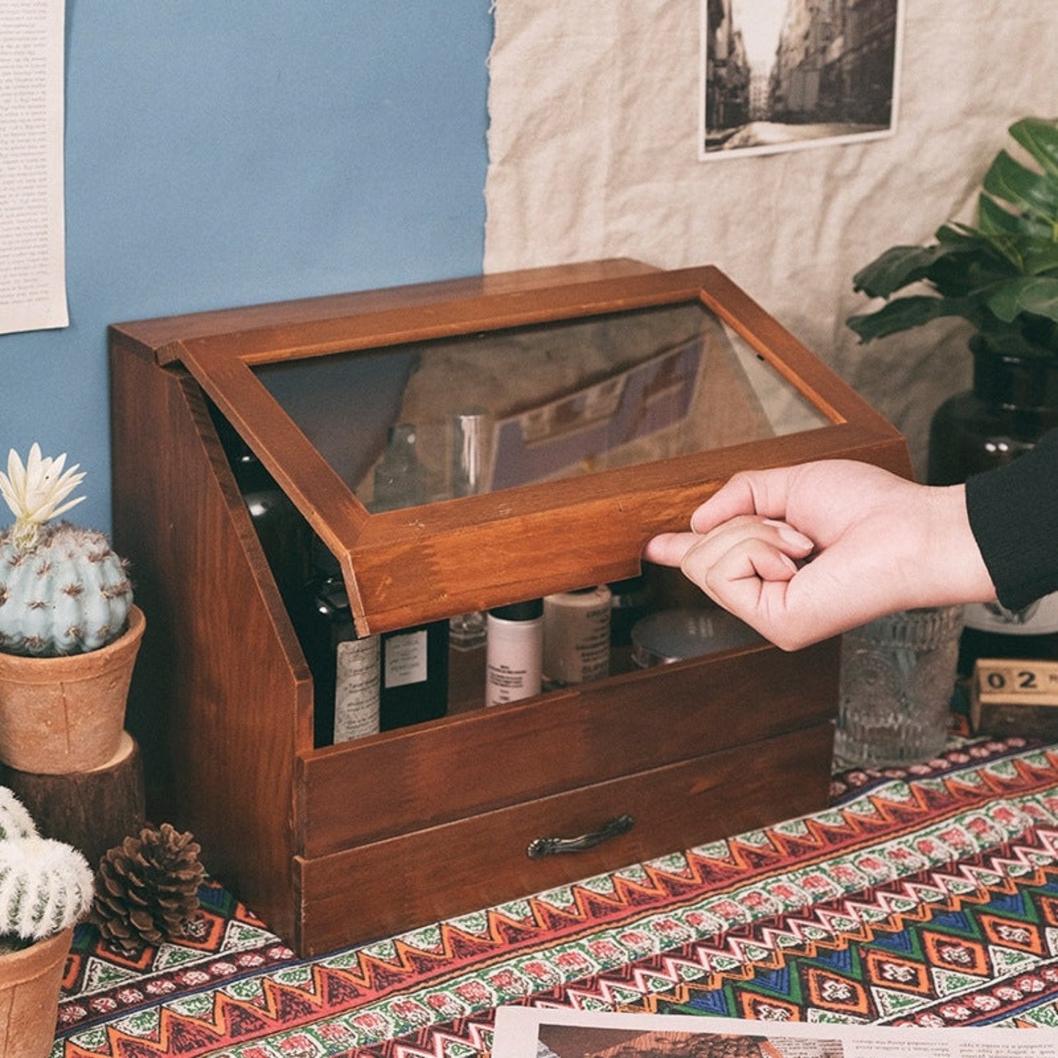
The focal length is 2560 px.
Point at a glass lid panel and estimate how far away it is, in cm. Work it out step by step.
Position in the image: (534, 402)
Edges: (296, 423), (787, 381)
Apparent size = √((787 - 296)² + (423 - 381)²) = 493 px
Physical size ≈ 22.7 cm
Distance = focal length × physical size / apparent size = 2560 × 22.7 / 493 = 117.9 cm
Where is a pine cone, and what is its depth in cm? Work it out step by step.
Position in the image: (147, 888)
Edges: (113, 943), (188, 832)
Apparent size = √((188 - 113)² + (943 - 832)²) = 134 px
Physical size ≈ 5.8 cm
Distance = focal length × physical size / apparent size = 2560 × 5.8 / 134 = 110.8 cm
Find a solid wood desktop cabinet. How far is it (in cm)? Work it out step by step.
Position in the image: (447, 565)
Edges: (143, 736), (848, 387)
Apparent size = √((848 - 143)² + (736 - 387)²) = 787 px
Physical size ≈ 35.4 cm
Distance = focal length × physical size / apparent size = 2560 × 35.4 / 787 = 115.2 cm
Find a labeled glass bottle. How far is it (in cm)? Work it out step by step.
Position in the image: (425, 640)
Edges: (397, 425), (416, 723)
Apparent size = √((416 - 397)² + (723 - 425)²) = 299 px
Physical size ≈ 13.5 cm
Distance = focal length × physical size / apparent size = 2560 × 13.5 / 299 = 115.6 cm
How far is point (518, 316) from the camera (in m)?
1.217
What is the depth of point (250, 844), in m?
1.137
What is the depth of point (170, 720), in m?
1.191
